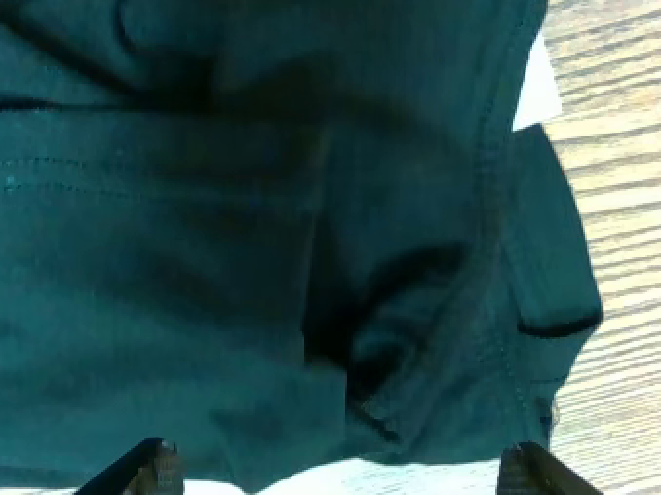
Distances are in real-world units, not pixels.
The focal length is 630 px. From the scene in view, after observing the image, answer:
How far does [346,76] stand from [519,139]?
0.06 metres

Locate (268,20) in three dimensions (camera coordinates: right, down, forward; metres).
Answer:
(-0.015, -0.054, 0.149)

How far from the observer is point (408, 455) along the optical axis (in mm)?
227

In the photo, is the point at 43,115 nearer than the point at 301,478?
Yes

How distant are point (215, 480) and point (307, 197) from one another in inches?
4.64

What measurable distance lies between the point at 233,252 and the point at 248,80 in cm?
4.7

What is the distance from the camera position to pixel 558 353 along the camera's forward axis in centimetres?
21.0

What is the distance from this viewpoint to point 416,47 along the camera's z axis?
15.2 centimetres

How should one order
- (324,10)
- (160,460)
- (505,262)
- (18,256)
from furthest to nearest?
(505,262) > (18,256) > (324,10) > (160,460)

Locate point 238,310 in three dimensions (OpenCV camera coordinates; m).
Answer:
(-0.026, 0.018, 0.180)

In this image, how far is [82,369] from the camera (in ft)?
0.61

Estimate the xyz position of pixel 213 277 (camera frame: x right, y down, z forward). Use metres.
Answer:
(-0.032, 0.008, 0.177)

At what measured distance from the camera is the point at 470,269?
18.4cm

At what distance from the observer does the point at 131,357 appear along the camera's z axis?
7.28 inches

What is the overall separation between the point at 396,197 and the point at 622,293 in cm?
9.6

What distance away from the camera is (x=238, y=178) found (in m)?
0.17

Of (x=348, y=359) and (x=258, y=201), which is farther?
(x=348, y=359)

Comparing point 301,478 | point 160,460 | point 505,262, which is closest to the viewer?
point 160,460

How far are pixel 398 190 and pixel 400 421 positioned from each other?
8.1cm

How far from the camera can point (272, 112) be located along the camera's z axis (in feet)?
0.53

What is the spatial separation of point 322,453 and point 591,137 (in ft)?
0.44

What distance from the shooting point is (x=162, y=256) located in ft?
0.57

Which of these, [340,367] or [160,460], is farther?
[340,367]
